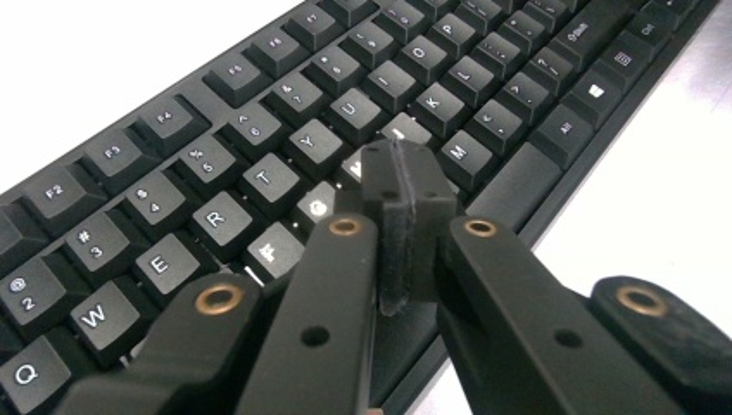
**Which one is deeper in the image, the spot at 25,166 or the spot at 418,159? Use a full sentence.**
Ranking the spot at 418,159 and the spot at 25,166 by depth, the farther comes out as the spot at 25,166.

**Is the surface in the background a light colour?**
Yes, it's whitish.

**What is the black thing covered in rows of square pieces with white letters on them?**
A computer keyboard.

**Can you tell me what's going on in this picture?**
A dark robotic gripper with its fingers brought together is in front of a black computer keyboard lying on a white surface.

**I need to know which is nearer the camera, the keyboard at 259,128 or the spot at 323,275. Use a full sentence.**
Measured from the camera, the closer of the keyboard at 259,128 and the spot at 323,275 is the spot at 323,275.

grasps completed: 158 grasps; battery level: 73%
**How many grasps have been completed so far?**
158 grasps have been completed.

